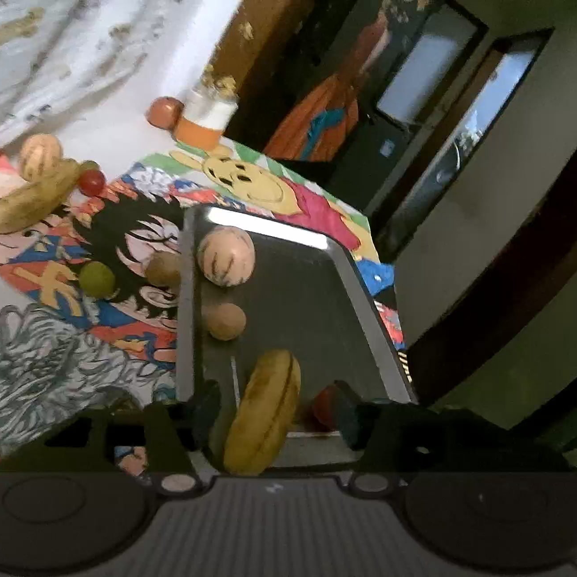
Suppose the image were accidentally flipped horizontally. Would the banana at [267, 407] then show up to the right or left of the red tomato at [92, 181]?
left
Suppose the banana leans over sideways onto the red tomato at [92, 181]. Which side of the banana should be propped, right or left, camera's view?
left
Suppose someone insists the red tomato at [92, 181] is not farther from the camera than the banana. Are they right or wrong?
wrong
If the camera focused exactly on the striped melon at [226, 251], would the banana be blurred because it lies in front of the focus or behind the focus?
in front of the focus
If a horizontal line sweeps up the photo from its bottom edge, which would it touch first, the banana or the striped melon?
the banana
